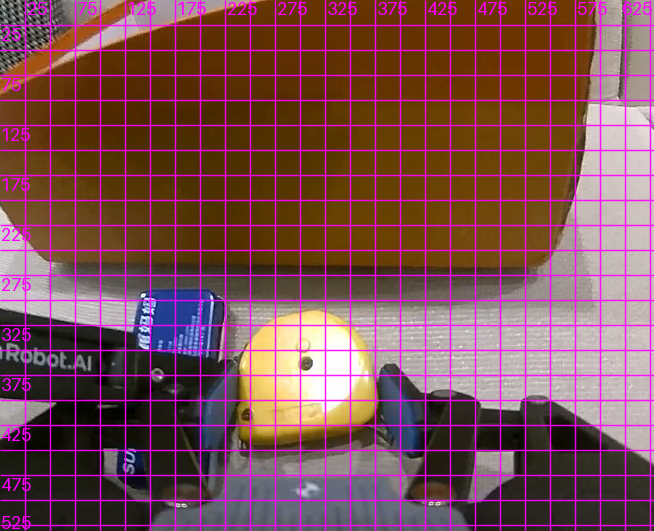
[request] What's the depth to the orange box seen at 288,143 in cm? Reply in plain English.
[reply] About 13.8 centimetres from the camera.
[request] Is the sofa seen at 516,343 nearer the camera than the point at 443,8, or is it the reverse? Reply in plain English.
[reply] The point at 443,8 is nearer.
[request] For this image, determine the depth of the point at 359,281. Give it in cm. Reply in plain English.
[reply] The depth is 18.5 centimetres.
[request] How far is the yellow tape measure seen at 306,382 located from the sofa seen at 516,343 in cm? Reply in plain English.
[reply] Looks like 8.6 centimetres.
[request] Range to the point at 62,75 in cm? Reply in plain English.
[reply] Maybe 11.7 centimetres.
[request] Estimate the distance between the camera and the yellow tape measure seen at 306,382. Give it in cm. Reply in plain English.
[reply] It's 13.3 centimetres away.
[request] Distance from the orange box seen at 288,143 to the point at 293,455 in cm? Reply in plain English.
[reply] That's roughly 11.5 centimetres.
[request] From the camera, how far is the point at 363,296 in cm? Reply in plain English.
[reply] 18.0 centimetres.
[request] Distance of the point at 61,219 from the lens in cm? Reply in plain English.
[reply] That's 18.3 centimetres.
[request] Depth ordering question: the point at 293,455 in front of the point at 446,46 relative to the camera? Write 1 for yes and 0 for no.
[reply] 0
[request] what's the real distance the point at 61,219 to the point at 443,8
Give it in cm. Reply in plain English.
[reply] 19.9 centimetres or so.
